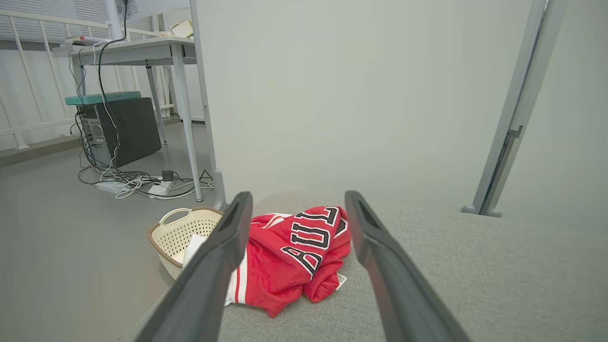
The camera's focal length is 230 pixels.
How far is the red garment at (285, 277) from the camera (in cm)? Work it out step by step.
Physical size ≈ 13.5 cm
Edges: (272, 316), (309, 209)
Size in pixels = √((309 − 272)² + (316 − 209)²) = 113 px
Distance = focal length × physical size ÷ size in pixels = 230 × 13.5 ÷ 113 = 27.5 cm
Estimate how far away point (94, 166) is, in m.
1.660
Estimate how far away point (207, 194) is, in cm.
134.0
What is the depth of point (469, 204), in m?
0.751
